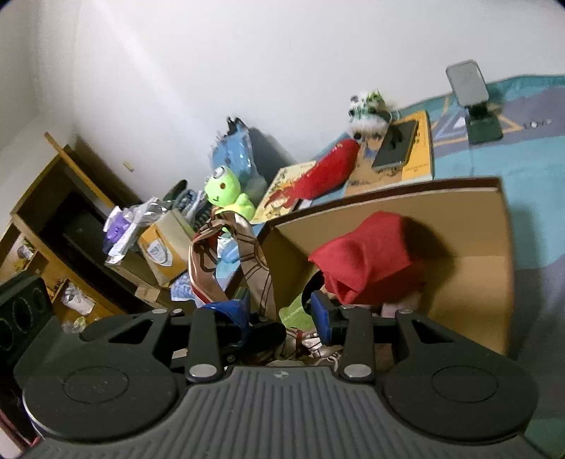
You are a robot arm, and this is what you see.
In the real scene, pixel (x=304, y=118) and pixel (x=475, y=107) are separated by 44 cm, point to point.
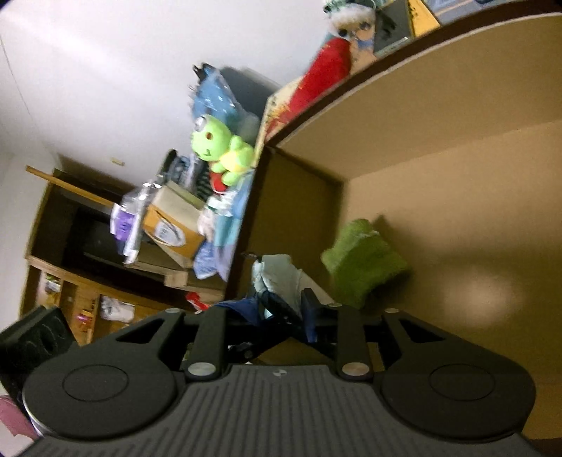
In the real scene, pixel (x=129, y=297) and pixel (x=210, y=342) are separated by 236 cm, point to point.
